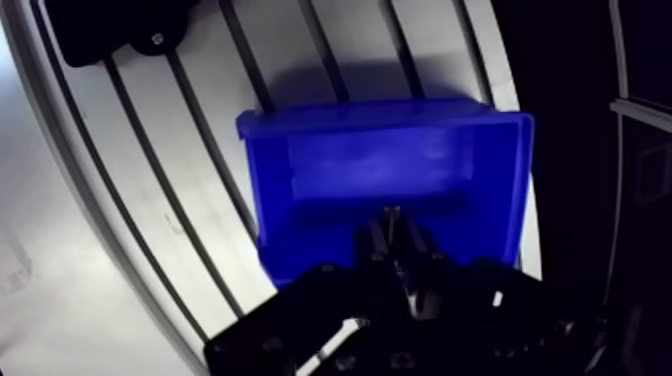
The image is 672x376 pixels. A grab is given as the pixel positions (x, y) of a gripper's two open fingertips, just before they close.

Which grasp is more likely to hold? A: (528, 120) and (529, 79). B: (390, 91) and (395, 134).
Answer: B

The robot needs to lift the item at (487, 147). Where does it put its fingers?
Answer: [[378, 91], [380, 136]]

